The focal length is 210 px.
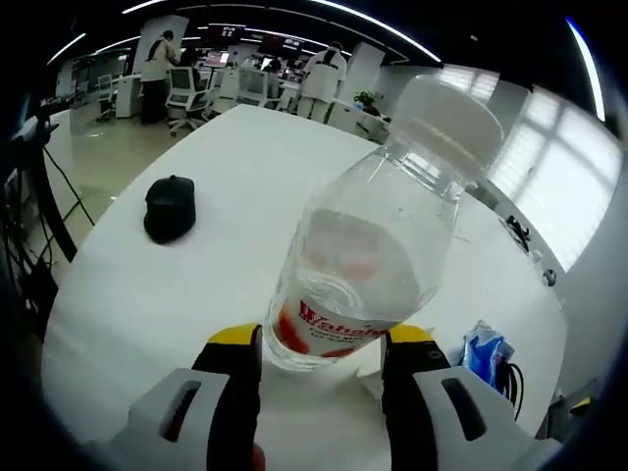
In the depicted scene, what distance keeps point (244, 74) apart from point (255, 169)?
7.970 feet

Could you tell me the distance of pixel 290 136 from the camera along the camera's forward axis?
1.797ft

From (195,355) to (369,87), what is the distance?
6.364 metres

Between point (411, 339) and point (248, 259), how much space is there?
17.5 cm

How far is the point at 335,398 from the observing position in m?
0.132

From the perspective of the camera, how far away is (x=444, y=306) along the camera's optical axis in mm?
258

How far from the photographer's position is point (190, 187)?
0.704ft

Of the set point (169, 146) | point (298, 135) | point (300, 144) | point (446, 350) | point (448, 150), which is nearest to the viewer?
point (448, 150)

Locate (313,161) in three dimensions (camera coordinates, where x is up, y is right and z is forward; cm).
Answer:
(16.7, -1.7, 45.6)

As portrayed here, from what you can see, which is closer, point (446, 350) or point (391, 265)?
point (391, 265)

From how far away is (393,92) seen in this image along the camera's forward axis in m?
4.395

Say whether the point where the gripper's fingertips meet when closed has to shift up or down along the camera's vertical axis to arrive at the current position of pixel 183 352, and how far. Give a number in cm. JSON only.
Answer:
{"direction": "down", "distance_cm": 4.2}

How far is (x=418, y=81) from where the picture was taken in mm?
42

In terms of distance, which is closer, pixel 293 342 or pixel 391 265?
pixel 391 265

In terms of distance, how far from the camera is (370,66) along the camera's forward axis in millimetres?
4226

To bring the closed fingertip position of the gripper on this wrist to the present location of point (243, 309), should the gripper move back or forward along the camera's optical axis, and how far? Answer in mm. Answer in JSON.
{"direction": "forward", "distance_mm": 42}

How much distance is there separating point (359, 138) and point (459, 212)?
0.542 m

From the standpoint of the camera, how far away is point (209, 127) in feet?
1.425

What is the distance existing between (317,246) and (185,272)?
0.549 ft

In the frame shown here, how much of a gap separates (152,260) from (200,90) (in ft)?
8.344

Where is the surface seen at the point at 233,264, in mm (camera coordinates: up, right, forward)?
(-30, -89, 196)

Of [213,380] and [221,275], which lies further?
[221,275]

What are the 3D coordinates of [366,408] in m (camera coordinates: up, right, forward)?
(-0.152, 0.040, 0.130)

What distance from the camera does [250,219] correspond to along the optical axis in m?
0.251

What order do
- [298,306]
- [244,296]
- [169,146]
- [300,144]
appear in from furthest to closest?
[169,146]
[300,144]
[244,296]
[298,306]

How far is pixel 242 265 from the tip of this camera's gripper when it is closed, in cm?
10.9

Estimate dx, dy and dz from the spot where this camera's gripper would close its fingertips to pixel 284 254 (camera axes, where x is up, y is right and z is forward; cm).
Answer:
(2.8, -3.9, 10.6)
